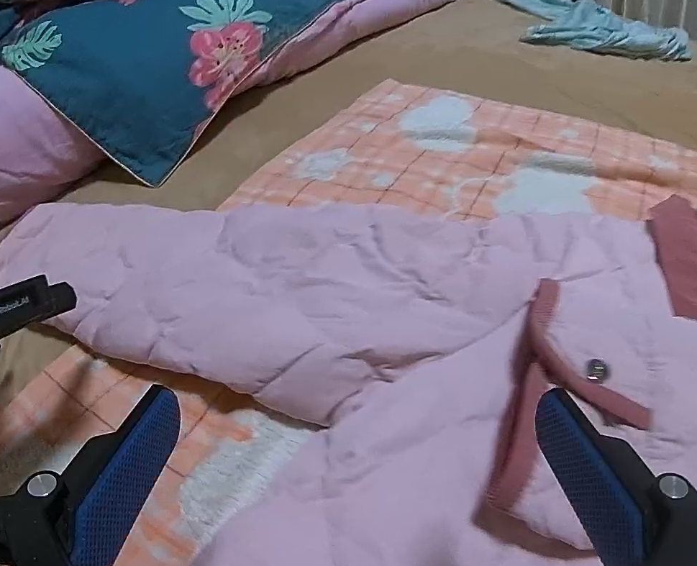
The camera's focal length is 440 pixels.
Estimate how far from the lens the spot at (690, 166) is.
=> 0.40 m
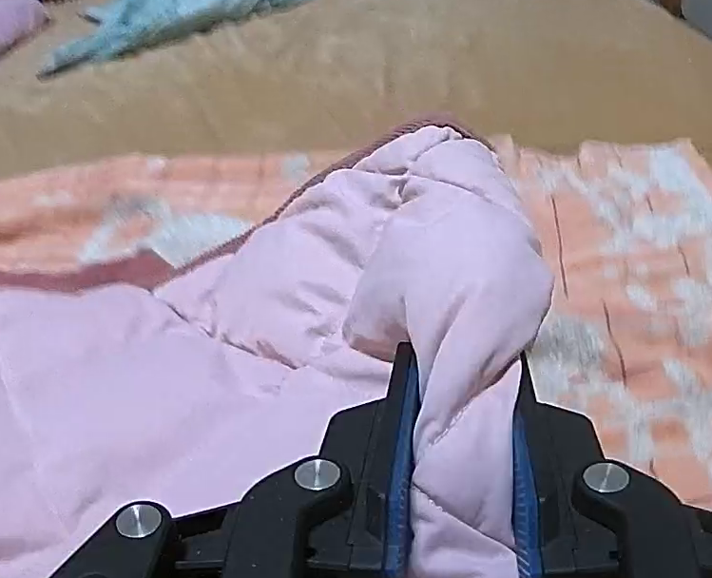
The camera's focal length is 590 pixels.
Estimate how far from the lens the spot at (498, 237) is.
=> 0.12 m
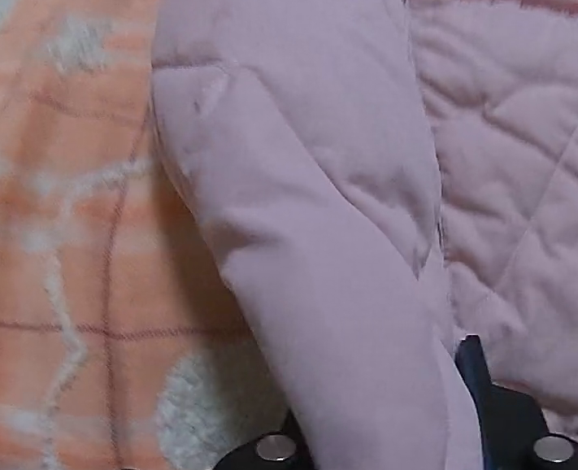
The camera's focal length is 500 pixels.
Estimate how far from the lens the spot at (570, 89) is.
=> 0.14 m
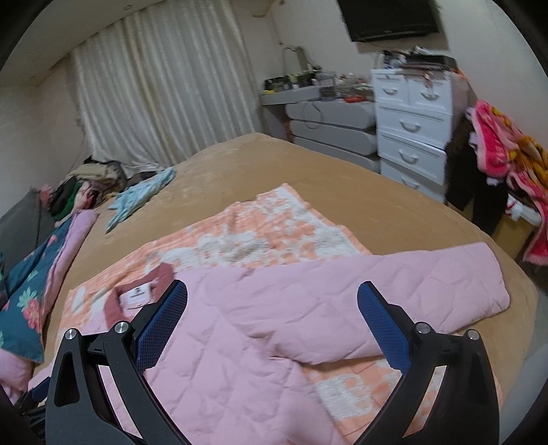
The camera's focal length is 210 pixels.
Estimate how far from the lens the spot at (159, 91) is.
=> 1.87 m
